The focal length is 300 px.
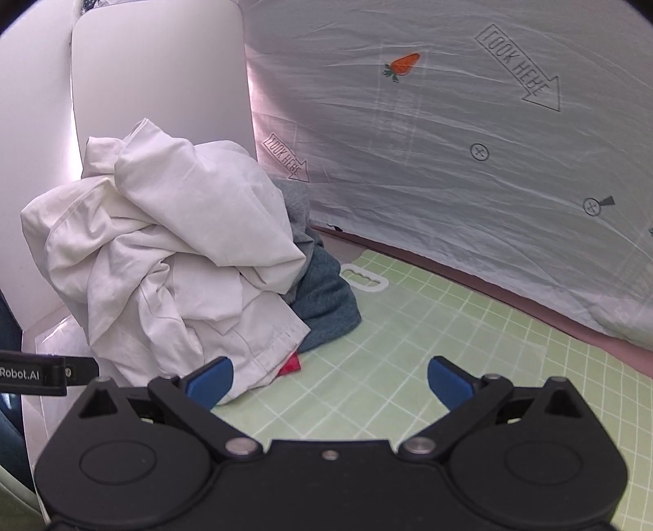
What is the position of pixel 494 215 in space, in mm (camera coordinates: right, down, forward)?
(261, -111, 436)

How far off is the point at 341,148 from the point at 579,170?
43.3 cm

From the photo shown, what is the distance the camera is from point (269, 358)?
346 mm

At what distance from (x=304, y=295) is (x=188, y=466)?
1.312 feet

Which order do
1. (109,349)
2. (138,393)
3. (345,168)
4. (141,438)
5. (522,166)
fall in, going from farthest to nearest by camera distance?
(345,168) → (522,166) → (109,349) → (138,393) → (141,438)

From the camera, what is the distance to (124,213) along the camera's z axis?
0.261 meters

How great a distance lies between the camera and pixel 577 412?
0.058 m

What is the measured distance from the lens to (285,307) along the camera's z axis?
1.272 feet

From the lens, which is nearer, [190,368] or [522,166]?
[190,368]

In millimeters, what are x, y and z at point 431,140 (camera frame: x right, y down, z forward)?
(159, -232, 437)

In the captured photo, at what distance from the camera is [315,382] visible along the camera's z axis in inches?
13.41

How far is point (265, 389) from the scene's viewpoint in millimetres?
330

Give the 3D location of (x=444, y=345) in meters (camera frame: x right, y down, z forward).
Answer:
(0.150, 0.083, 0.385)

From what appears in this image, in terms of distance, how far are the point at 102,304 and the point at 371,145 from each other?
1.612 feet

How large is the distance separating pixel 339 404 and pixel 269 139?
599 millimetres

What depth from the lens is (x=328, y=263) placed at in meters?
0.474

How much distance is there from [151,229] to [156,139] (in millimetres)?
101

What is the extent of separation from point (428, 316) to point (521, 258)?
7.49 inches

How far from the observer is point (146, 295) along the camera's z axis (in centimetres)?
25.5

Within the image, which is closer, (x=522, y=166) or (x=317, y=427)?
(x=317, y=427)

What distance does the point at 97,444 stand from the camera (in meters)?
0.044

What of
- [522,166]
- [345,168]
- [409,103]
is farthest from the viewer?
[345,168]

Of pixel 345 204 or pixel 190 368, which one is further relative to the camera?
pixel 345 204
